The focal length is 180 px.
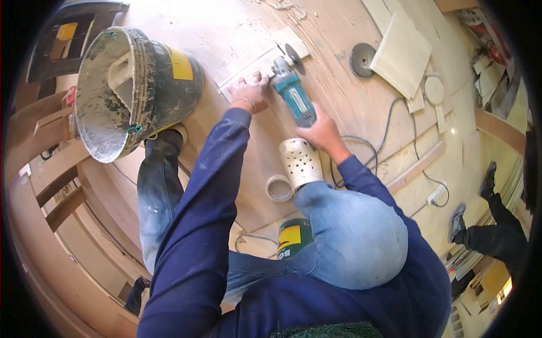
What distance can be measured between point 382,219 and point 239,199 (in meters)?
0.551

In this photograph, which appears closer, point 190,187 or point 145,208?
point 190,187

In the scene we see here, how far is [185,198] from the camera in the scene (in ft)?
0.702

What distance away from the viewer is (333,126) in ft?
1.319

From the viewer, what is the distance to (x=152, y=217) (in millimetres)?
368

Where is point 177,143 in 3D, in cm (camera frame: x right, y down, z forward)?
(-29.5, -8.3, 48.3)

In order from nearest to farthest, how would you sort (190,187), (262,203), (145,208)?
(190,187) → (145,208) → (262,203)

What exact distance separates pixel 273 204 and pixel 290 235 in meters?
0.131

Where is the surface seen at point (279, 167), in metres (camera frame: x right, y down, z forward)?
(0.023, -0.010, 0.585)

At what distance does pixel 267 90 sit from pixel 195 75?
218mm

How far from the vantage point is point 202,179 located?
0.748 feet

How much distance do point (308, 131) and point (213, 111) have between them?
31.3 cm

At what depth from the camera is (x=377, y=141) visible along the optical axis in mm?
514

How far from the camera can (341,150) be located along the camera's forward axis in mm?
383

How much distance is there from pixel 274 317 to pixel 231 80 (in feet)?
1.837

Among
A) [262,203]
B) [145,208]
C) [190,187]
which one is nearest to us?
[190,187]

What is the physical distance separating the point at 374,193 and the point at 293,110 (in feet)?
0.897

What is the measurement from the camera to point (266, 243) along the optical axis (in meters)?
0.786

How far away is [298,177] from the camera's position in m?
0.520

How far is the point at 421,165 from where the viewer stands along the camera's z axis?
546mm

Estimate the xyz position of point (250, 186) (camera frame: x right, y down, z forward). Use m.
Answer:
(-0.077, 0.058, 0.618)

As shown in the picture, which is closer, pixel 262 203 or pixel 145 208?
pixel 145 208
